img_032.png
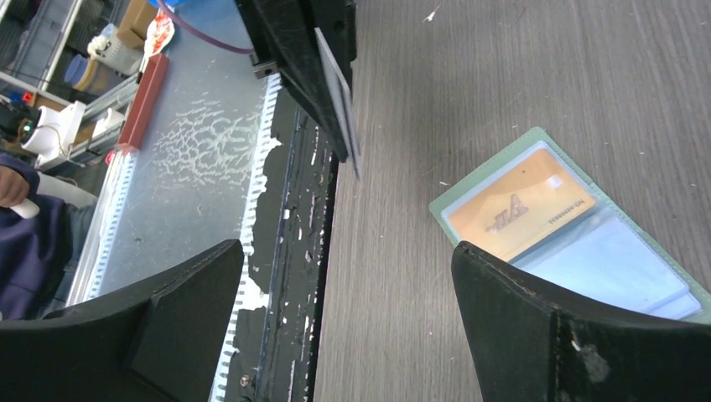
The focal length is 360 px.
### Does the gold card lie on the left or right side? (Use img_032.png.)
Right

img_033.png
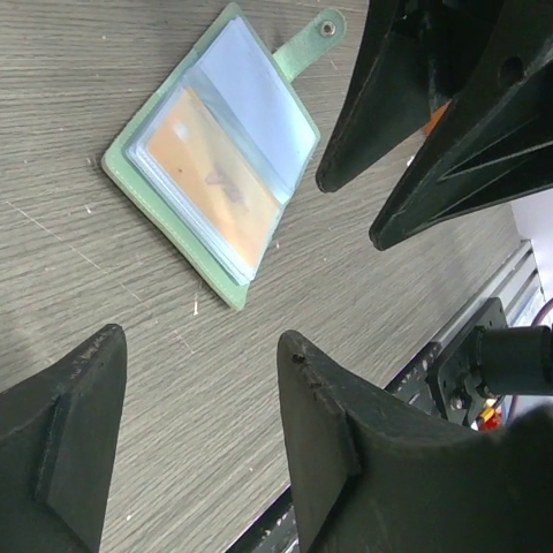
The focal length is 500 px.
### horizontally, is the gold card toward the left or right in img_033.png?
Left

